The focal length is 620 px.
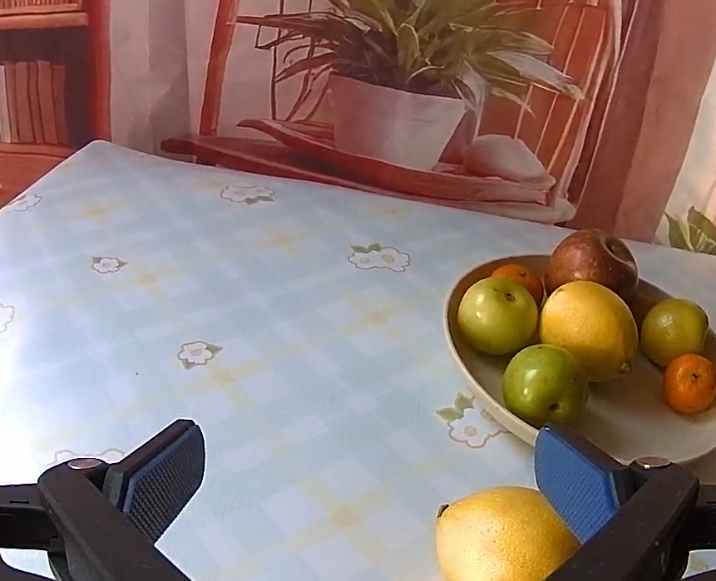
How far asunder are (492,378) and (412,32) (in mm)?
372

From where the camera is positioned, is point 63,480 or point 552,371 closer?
point 63,480

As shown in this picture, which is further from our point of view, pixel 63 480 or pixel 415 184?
pixel 415 184

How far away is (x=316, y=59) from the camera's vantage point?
1.966ft

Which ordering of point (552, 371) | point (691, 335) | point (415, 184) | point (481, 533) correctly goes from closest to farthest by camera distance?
point (481, 533) < point (552, 371) < point (691, 335) < point (415, 184)

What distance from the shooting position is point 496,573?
0.684 feet

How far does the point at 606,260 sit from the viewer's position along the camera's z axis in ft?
1.23

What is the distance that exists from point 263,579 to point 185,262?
245 millimetres

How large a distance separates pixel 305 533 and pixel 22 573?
0.710 ft

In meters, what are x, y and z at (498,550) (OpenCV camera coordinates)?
(0.051, 0.096, 0.212)

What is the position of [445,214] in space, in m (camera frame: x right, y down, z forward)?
(0.075, -0.066, 0.533)

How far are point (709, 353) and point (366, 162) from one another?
40.4cm

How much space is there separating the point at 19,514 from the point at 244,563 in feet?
0.59

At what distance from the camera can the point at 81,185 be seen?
501 mm

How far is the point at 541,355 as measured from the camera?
12.20 inches

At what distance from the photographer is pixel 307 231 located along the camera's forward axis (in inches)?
18.74

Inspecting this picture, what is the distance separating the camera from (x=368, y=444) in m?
0.31

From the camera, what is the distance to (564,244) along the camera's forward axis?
393 millimetres

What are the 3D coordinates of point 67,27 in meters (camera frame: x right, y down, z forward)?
(-0.319, -0.287, 0.587)

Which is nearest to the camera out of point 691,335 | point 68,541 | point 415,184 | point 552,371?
point 68,541

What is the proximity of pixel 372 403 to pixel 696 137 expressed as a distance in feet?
1.65

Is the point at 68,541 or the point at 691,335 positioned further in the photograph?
the point at 691,335

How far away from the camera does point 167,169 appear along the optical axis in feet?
1.79
